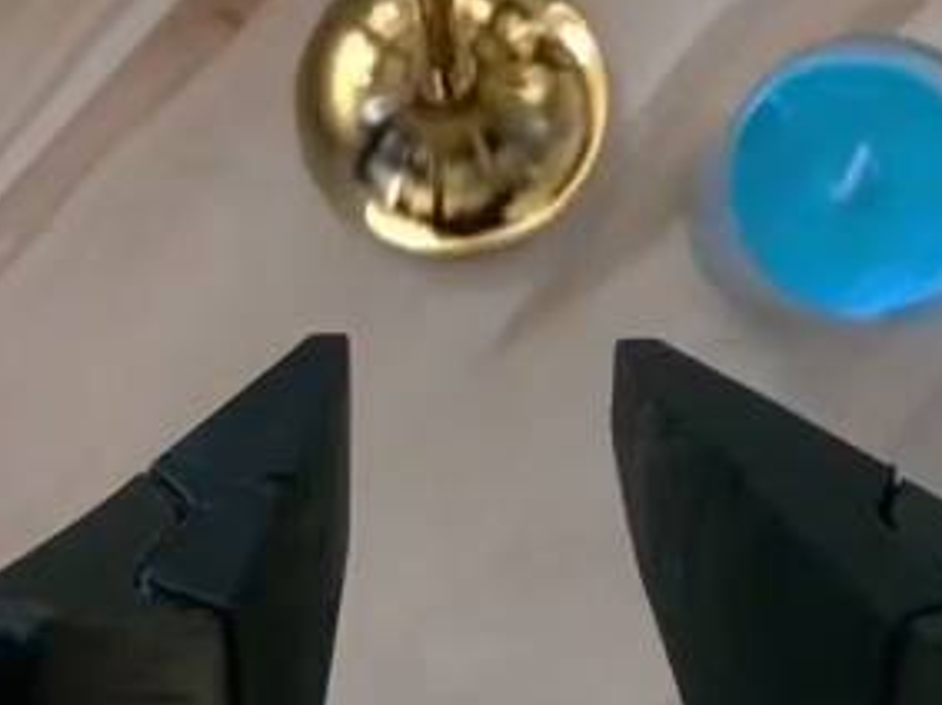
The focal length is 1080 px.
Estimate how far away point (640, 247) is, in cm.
23.0
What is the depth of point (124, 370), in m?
0.238
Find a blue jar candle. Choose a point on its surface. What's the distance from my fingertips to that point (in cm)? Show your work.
Where the fingertips would meet: pixel (480, 389), depth ≈ 11.0 cm
Blue jar candle: pixel (857, 207), depth ≈ 19.1 cm
Ahead = object depth − fingertip depth = 19.1 − 11.0 = 8.1 cm
Right of the fingertips ≈ 7.5 cm
Down from the fingertips ≈ -1.8 cm
Straight-line distance = √(ahead² + right² + down²) = √(8.1² + 7.5² + (-1.8)²) = 11.2 cm
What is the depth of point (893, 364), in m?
0.222
